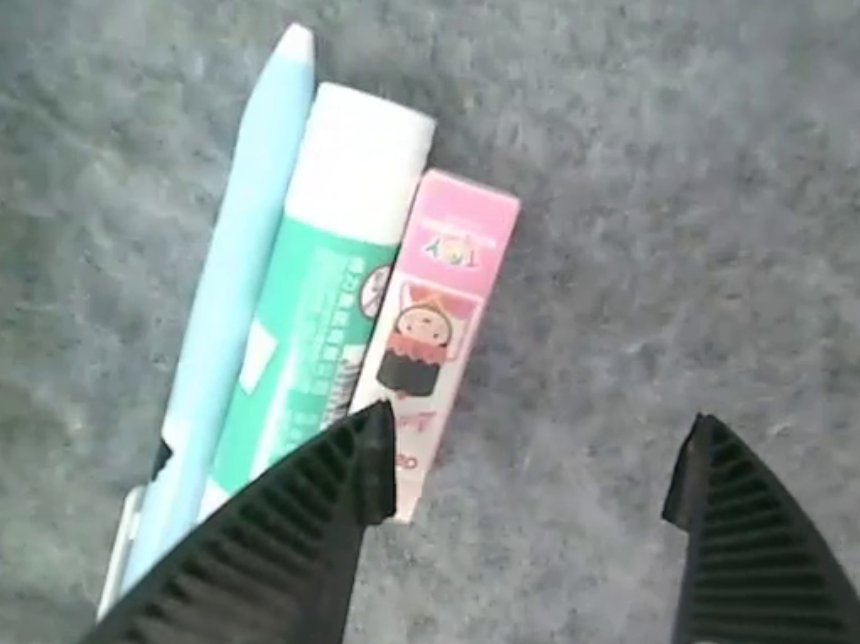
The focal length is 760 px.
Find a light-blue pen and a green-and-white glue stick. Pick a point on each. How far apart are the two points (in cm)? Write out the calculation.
Light-blue pen: at (230, 290), depth ≈ 13.7 cm
Green-and-white glue stick: at (322, 309), depth ≈ 12.9 cm
Offset across the image ≈ 1.8 cm
Depth offset = 13.7 − 12.9 = 0.8 cm
Distance = √(offset across the image² + depth offset²) = √(1.8² + 0.8²) = 2.0 cm
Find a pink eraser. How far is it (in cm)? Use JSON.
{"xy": [440, 319], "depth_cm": 13.2}
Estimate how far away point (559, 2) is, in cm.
13.5
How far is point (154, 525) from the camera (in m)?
0.14
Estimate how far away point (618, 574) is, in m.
0.15
